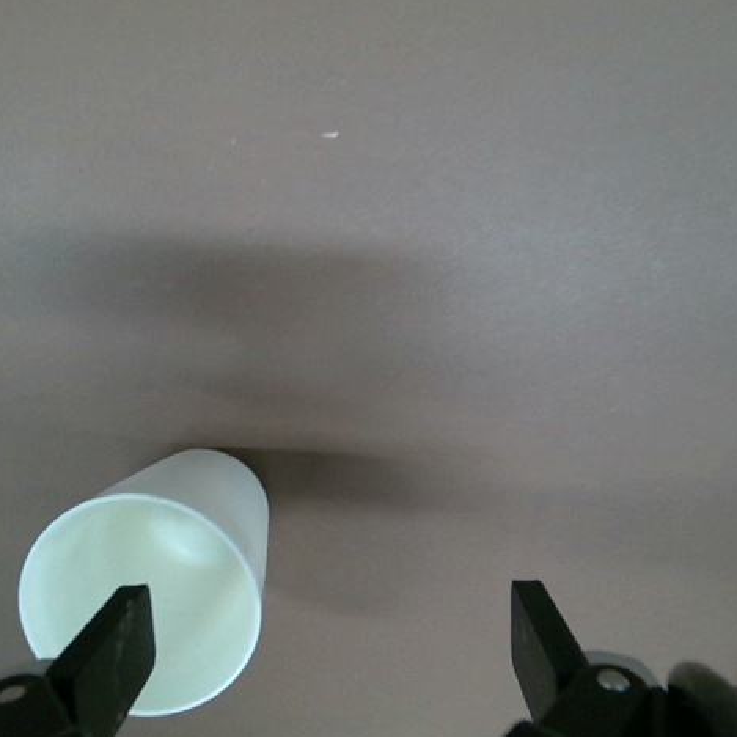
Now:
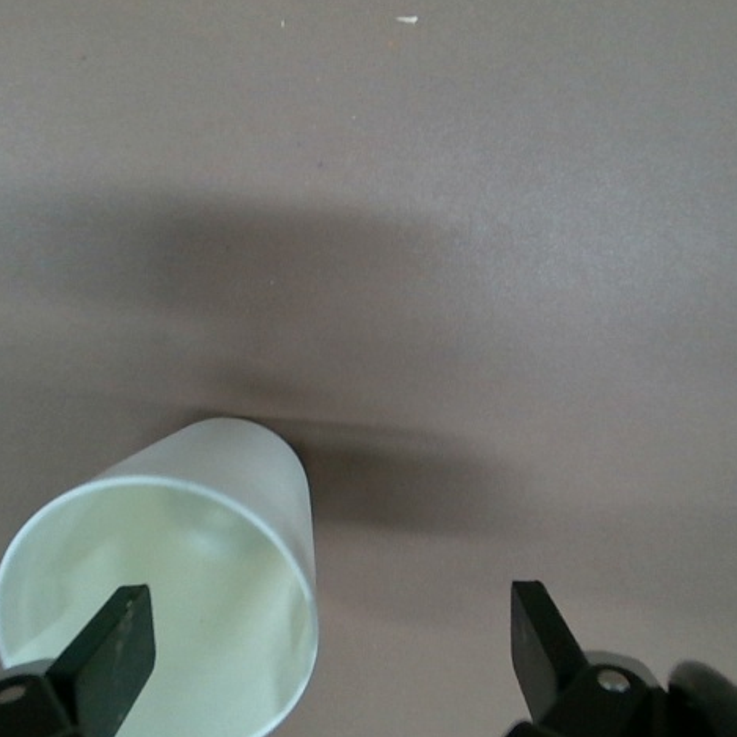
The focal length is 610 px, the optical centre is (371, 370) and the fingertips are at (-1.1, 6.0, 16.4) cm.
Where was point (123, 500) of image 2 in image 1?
[120, 514]
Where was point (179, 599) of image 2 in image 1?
[162, 597]
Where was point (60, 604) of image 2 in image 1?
[67, 603]
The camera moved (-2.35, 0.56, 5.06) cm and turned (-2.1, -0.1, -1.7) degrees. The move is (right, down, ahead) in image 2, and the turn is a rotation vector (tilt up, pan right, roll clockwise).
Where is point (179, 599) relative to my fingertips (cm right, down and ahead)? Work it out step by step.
Same point in image 1: (162, 597)
Lens distortion: small
With the camera's turn undone = (162, 597) rotated by (2.1, 0.1, 1.7) degrees = (160, 566)
Shift in y = 566 - 599 = -33 px
Pixels from centre = 566 - 370 = 196 px
Depth = (focal length × move down - pixels from centre × move ahead) / shift = (610 × 0.56 - 196 × 5.06) / (-33) = (341.6 - 991.76) / (-33) = -650.16 / (-33) = 19.7 cm
Right of the camera = (x - centre x) × depth / focal length = (179 - 371) × 19.7 / 610 = -6.2 cm
Down from the camera = (y - centre y) × depth / focal length = (599 - 370) × 19.7 / 610 = 7.4 cm
From the fingertips = (right, down, depth) - fingertips = (-6.2, 7.4, 19.7) - (-1.1, 6.0, 16.4) = (-5.1, 1.4, 3.3) cm
Between the fingers? no
